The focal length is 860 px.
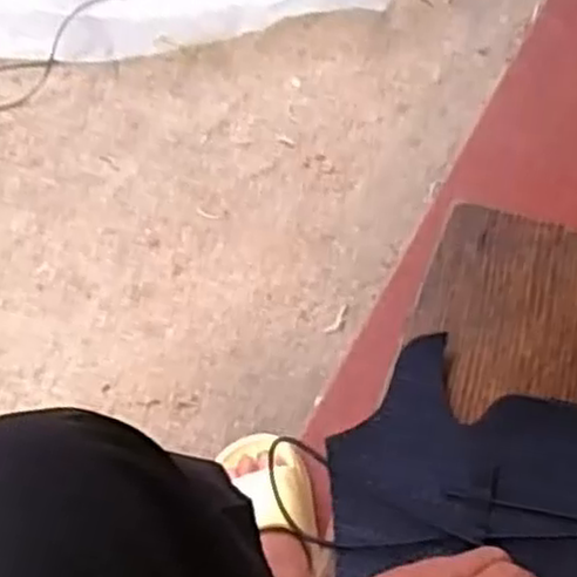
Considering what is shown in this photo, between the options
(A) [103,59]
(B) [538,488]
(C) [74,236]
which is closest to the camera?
(B) [538,488]

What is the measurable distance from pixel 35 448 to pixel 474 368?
225mm

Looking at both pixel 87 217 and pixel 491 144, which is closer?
pixel 491 144

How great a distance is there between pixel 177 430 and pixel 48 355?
0.190 meters

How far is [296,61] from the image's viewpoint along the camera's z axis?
118.0 centimetres

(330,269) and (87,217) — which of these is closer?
(330,269)

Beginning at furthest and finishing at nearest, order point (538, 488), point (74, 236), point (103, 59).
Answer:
point (103, 59) > point (74, 236) > point (538, 488)

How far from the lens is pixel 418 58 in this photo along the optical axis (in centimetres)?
114.9

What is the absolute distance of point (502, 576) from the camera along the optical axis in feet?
1.144

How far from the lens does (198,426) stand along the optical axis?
36.53 inches

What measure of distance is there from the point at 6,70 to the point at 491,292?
38.59 inches

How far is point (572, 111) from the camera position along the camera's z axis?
103.1 centimetres

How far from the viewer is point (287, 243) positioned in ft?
3.399

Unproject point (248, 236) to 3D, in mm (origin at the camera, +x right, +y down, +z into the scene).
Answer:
(-46, -62, 1055)

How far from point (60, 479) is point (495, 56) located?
888 millimetres

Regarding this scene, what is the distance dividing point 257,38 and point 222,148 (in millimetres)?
182

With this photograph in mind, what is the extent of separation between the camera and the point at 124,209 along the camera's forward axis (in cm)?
111.6

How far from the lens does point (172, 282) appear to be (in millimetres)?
1046

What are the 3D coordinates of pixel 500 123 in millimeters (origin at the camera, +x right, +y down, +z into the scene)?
(258, -200, 1030)

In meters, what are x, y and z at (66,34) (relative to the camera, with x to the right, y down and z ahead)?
(-0.284, -0.328, 1.186)

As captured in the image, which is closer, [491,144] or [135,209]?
[491,144]

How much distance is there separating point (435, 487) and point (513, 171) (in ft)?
2.113

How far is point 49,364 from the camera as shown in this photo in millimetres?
1012
